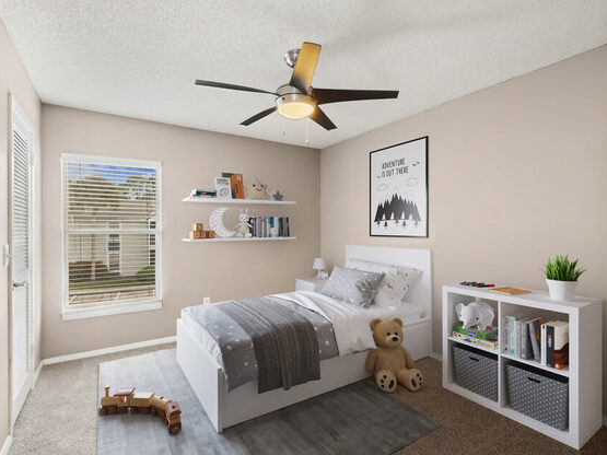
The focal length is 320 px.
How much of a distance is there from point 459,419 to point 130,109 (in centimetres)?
399

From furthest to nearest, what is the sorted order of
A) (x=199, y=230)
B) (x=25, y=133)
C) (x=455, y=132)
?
(x=199, y=230) > (x=455, y=132) > (x=25, y=133)

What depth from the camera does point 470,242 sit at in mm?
3095

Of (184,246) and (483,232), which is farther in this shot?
(184,246)

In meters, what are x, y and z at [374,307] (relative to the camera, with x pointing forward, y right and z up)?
(3.15, 0.68, -0.78)

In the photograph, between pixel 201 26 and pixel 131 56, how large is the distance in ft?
2.22

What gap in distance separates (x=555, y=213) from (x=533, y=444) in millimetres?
1602

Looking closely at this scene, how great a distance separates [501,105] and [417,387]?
248cm

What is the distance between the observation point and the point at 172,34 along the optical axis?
2010mm

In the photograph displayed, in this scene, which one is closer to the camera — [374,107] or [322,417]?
[322,417]

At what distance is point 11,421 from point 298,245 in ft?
11.4

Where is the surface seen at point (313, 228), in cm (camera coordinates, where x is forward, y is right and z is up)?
(494, 14, -1)

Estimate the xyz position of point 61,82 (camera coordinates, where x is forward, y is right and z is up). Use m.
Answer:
(2.61, -2.06, 1.23)

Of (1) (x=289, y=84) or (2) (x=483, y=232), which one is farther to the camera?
(2) (x=483, y=232)

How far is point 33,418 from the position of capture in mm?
2173

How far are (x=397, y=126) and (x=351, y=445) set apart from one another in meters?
3.15

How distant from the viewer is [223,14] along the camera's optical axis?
72.9 inches

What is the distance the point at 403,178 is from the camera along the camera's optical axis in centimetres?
370

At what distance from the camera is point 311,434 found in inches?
83.3

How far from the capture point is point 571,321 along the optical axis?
2.11 metres

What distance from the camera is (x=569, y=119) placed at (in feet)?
8.19

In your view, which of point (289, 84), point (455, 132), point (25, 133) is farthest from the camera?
point (455, 132)

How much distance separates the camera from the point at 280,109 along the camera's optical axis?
6.86 ft
